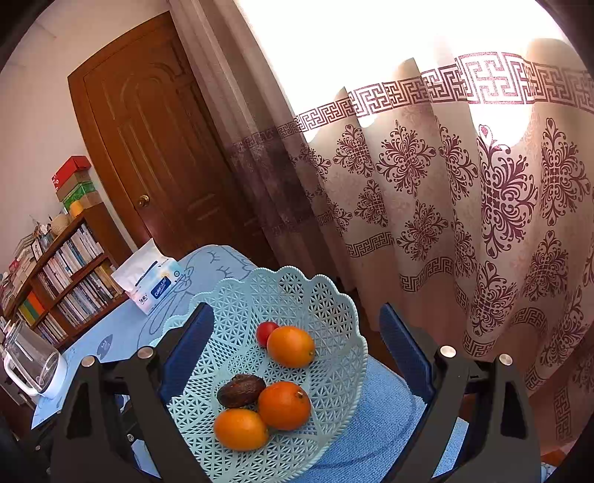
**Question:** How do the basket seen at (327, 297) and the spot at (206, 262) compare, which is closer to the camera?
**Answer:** The basket seen at (327, 297)

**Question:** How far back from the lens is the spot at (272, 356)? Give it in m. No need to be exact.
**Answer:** Around 0.18 m

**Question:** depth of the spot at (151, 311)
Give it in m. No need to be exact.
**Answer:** Around 0.37 m

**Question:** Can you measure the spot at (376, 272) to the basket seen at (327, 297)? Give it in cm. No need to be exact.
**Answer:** Around 58 cm

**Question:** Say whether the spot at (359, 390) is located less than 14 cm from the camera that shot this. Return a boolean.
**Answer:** True

